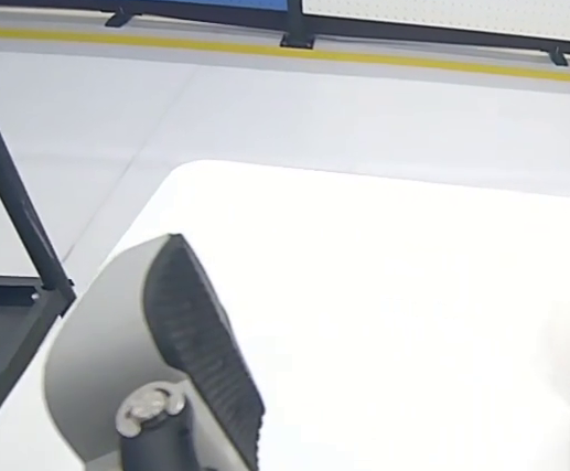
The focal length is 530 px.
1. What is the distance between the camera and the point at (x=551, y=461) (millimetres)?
285 millimetres
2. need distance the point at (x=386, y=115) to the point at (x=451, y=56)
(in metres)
0.630 metres
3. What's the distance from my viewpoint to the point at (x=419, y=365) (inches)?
13.8 inches
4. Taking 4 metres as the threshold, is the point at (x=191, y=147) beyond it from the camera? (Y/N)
N
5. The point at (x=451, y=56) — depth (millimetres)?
2261 millimetres
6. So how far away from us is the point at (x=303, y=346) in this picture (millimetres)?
375 millimetres
